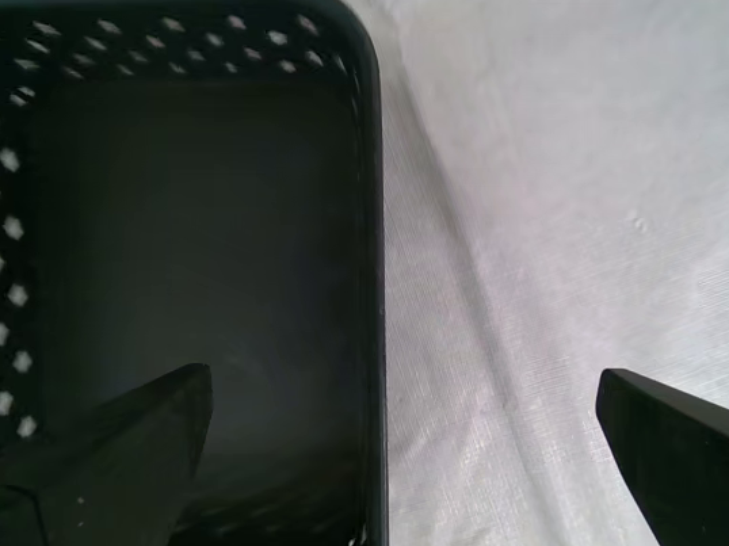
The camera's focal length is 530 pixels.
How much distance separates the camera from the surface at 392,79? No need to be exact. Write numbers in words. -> one hundred ninety-two millimetres
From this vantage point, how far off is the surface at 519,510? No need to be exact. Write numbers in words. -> one hundred ninety-seven millimetres
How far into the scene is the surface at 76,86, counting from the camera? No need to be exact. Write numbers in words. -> one hundred eighty-eight millimetres
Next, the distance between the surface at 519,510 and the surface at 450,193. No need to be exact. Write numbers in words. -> one hundred twenty-three millimetres
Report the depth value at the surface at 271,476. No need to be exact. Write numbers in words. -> one hundred ninety-six millimetres
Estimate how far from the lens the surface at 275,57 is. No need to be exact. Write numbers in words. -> one hundred seventy-three millimetres
